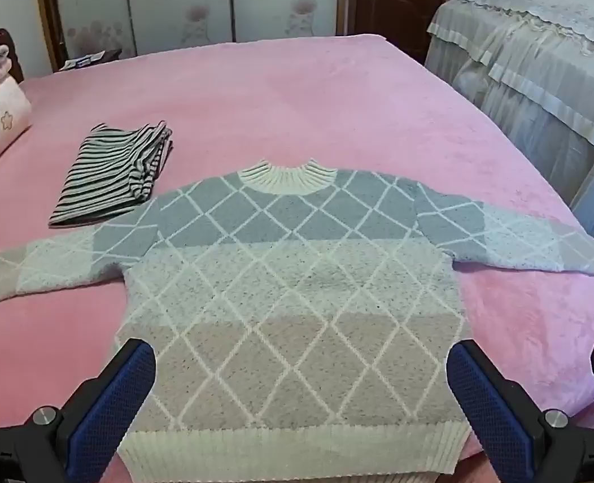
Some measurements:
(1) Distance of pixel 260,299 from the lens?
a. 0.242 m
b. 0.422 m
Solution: b.
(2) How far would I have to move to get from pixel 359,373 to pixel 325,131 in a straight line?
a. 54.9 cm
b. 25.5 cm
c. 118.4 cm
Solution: a.
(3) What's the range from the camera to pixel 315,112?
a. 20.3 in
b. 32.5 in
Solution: b.
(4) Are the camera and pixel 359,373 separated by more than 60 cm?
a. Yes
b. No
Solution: b.
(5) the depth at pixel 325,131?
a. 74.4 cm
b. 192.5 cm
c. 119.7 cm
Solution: a.
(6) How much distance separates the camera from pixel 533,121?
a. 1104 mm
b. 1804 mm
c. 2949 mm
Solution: a.
